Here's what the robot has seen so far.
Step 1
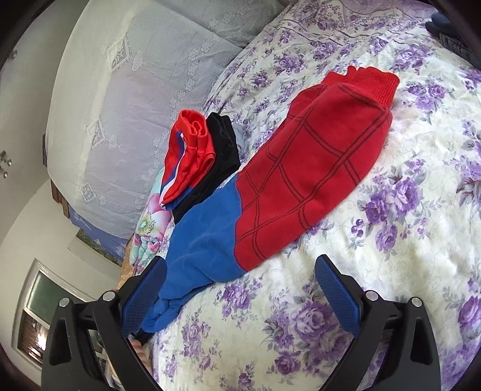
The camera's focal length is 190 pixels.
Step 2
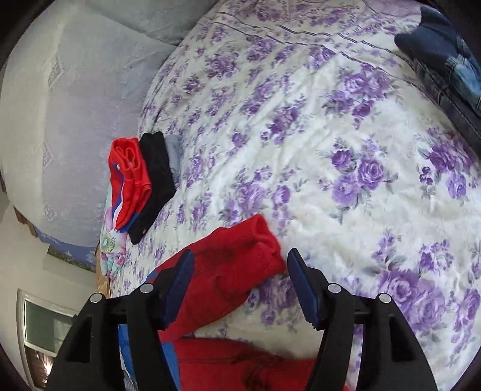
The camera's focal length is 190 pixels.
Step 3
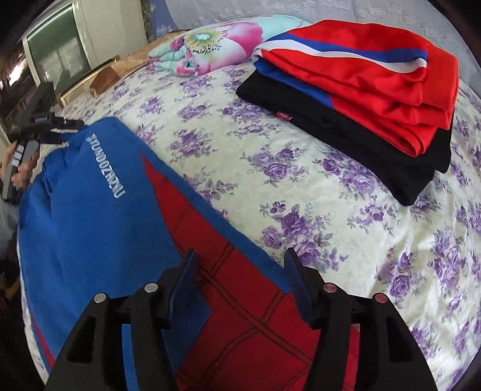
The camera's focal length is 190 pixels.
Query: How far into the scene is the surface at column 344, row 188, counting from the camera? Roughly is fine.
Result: 147 millimetres
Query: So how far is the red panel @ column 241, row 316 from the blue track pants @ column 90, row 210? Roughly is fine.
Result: 171 millimetres
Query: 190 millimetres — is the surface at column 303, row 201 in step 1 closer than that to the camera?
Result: yes
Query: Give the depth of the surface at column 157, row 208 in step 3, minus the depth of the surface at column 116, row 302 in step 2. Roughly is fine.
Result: 85 millimetres
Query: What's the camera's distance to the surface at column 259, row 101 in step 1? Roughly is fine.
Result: 446 millimetres
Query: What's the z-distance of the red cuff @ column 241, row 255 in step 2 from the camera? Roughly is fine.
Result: 138 millimetres
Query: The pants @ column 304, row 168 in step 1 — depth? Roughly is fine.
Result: 152 millimetres
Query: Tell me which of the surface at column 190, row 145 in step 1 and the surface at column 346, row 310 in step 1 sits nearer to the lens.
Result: the surface at column 346, row 310 in step 1
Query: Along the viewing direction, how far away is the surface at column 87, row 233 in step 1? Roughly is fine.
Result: 1403 millimetres
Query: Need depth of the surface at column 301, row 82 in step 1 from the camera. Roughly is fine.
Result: 325 millimetres
